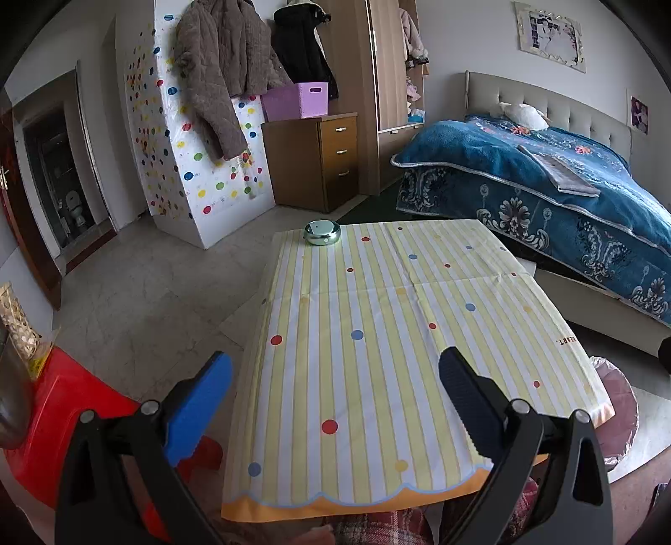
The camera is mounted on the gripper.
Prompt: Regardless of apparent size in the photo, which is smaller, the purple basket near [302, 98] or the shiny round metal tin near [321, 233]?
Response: The shiny round metal tin.

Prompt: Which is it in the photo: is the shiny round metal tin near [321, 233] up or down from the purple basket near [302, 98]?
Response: Down.

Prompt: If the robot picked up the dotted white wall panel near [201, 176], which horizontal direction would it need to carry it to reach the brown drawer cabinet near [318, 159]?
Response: Right.

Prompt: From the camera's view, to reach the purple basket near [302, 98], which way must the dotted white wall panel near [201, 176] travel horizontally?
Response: Right.

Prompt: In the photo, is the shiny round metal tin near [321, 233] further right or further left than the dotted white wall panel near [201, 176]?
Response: Right.

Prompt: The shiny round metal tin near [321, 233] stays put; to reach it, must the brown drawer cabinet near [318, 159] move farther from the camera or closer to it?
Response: Closer.

